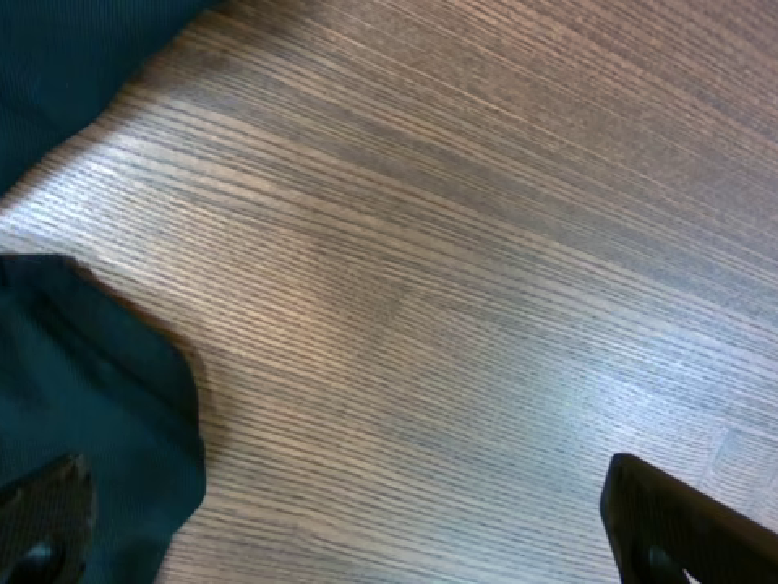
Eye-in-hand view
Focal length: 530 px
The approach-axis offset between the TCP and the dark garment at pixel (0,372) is 0.04 metres.
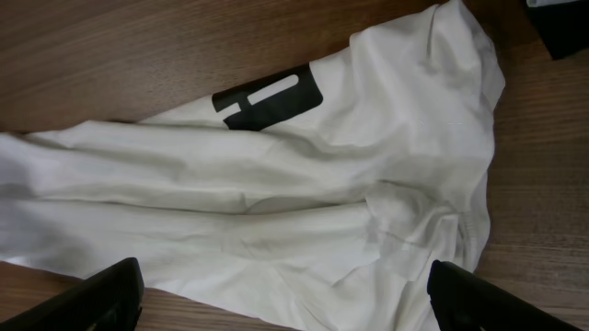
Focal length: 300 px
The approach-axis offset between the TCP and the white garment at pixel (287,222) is 0.12 metres.
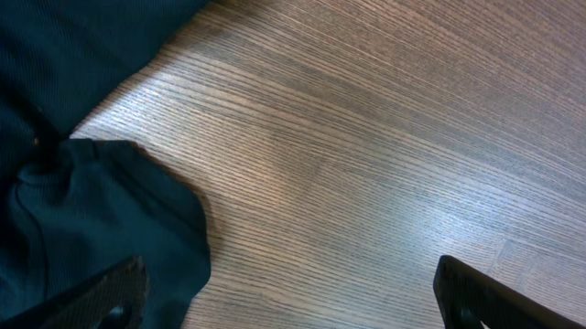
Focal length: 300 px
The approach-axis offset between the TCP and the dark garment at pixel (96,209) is 0.04 metres.
